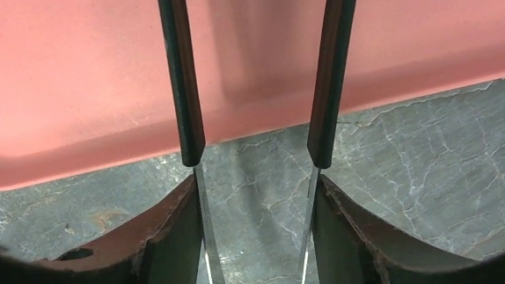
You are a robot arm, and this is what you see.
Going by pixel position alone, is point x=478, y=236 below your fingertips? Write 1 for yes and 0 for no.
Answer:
1
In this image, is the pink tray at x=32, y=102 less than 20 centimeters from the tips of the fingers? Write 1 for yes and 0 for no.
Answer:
1
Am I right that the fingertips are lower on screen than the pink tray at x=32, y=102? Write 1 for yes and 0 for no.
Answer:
1
